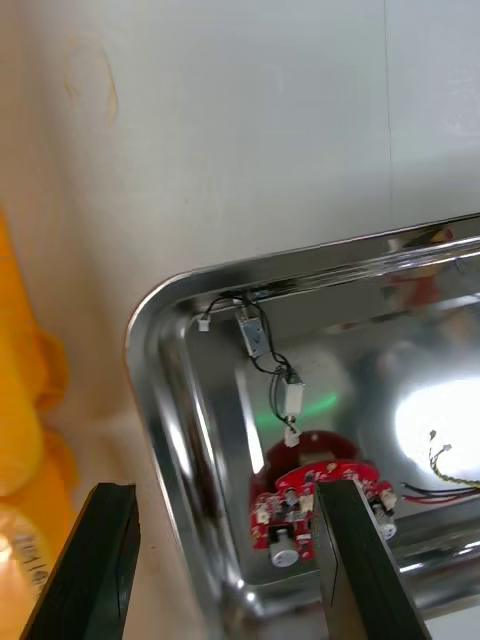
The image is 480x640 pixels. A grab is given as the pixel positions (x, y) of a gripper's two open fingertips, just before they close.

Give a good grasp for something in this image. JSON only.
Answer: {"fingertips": [[262, 392], [314, 398]]}

